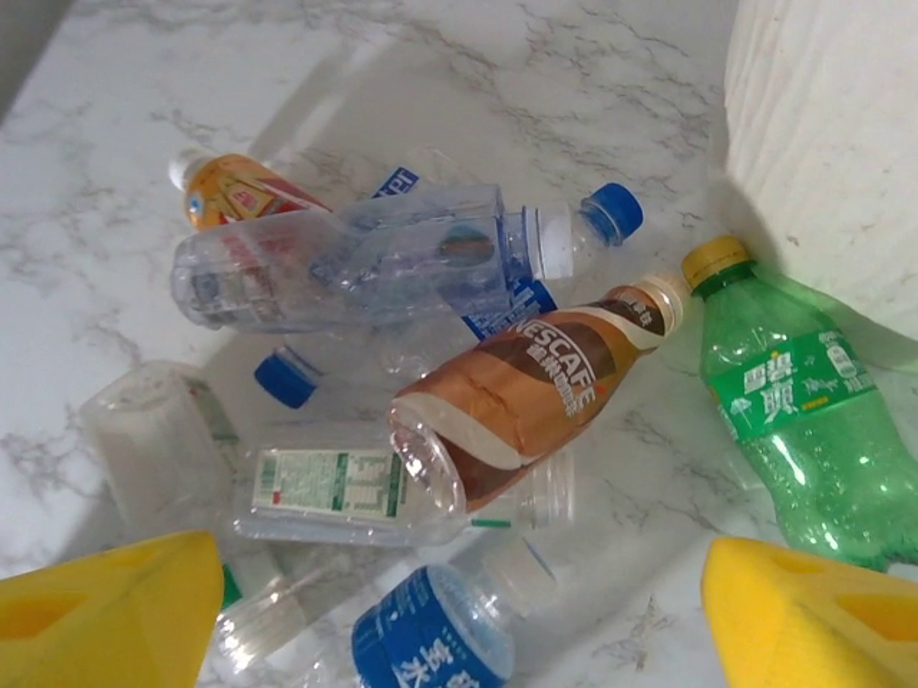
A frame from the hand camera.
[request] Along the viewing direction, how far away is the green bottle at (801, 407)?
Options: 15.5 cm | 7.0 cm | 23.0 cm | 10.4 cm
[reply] 23.0 cm
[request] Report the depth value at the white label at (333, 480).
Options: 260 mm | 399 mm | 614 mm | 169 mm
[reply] 260 mm
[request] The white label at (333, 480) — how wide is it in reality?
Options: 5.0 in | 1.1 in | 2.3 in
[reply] 1.1 in
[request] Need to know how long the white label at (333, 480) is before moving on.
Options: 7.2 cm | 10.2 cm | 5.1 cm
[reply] 7.2 cm
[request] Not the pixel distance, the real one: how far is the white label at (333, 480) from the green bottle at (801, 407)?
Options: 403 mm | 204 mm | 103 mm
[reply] 204 mm
